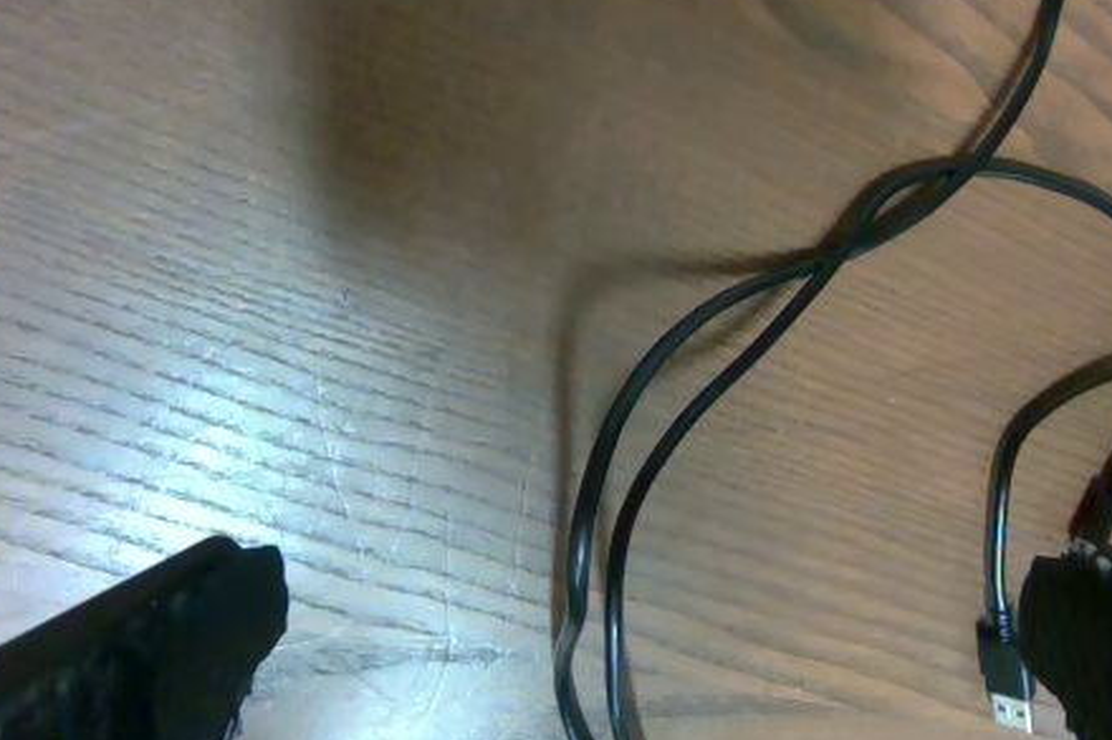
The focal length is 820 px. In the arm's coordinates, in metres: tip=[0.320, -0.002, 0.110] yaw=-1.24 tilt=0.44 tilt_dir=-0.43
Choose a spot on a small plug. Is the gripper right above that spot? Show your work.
Small plug: pixel (1014, 693)
Spot straight below the gripper: (507, 364)
Error right in the picture ≈ 0.162 m
Error up in the picture ≈ -0.118 m
Picture right, in the arm's axes = (cos(yaw), sin(yaw)) = (cos(-1.24), sin(-1.24)) = (0.325, -0.946)
Picture up, in the arm's axes = (-sin(yaw), cos(yaw)) = (0.946, 0.325)
Move = error right × picture right + error up × picture up = 0.162 × (0.325, -0.946) + (-0.118) × (0.946, 0.325) = (-0.059, -0.192) m
Goal = tip + move = (0.320, -0.002) + (-0.059, -0.192) = (0.261, -0.194) m
Distance to move = √((-0.059)² + (-0.192)²) = 0.201 m
Lined up (within 0.02 m)? 0.201 ≥ 0.02, so no
